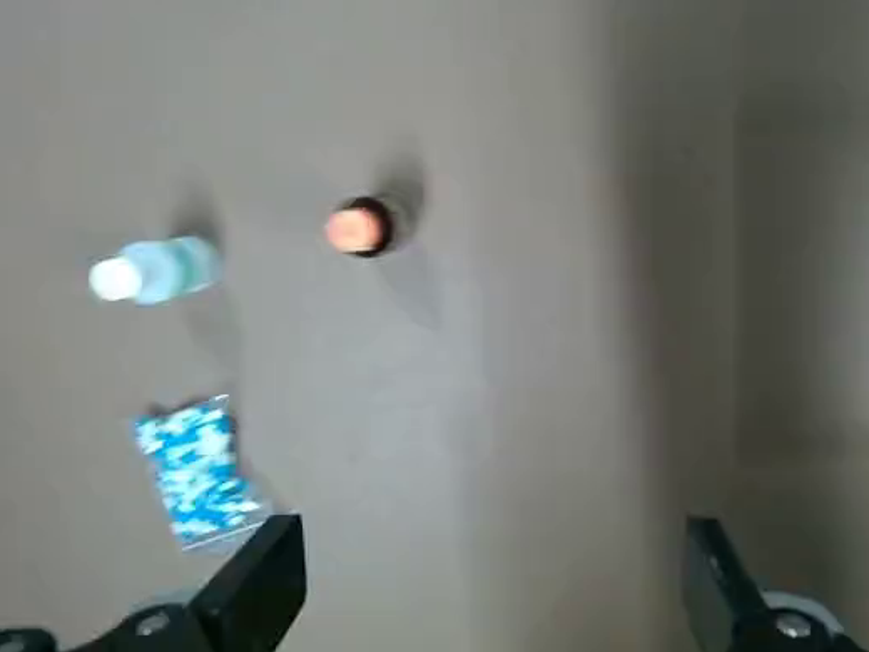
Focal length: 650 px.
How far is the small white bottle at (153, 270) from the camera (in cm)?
48.8
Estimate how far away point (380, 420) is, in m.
0.567
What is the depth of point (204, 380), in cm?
56.2
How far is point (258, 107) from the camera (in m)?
0.521
